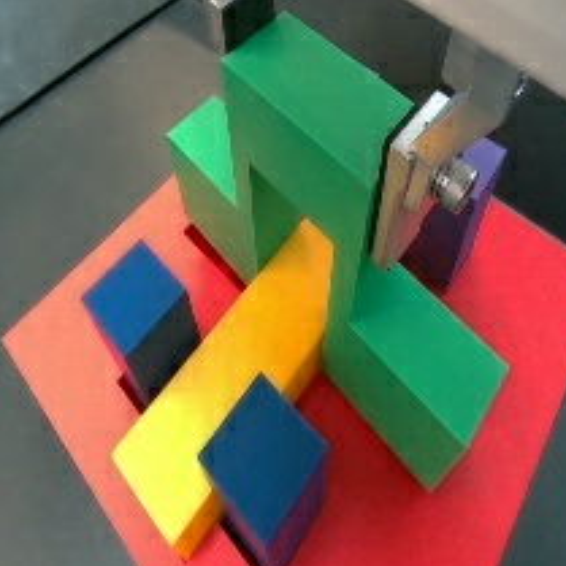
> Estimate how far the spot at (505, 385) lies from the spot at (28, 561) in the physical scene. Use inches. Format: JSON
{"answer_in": 9.9}
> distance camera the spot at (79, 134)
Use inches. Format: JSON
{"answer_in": 14.6}
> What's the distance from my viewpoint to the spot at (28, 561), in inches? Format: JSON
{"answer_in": 9.0}
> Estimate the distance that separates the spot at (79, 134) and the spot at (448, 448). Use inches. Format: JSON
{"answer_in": 14.0}
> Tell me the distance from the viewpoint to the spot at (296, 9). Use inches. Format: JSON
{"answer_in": 15.1}
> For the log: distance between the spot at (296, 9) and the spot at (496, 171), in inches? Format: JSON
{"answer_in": 10.3}
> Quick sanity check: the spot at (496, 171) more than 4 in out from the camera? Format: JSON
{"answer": true}
